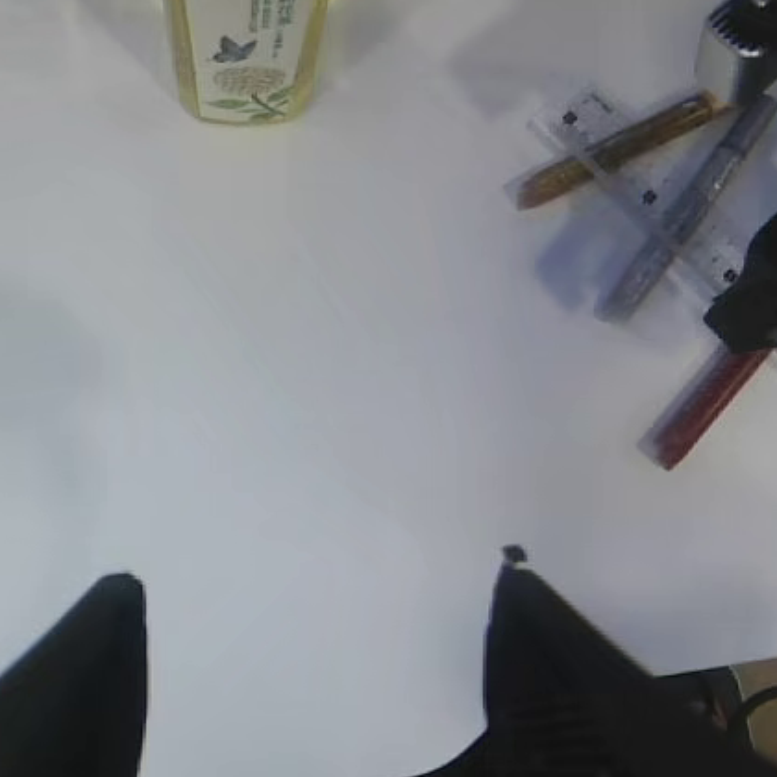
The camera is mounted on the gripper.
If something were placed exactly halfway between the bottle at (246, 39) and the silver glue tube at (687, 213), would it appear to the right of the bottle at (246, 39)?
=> Yes.
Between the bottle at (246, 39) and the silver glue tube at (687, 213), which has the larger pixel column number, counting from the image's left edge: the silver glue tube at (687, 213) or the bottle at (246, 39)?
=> The silver glue tube.
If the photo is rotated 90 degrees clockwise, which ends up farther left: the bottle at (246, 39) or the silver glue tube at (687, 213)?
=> The silver glue tube.
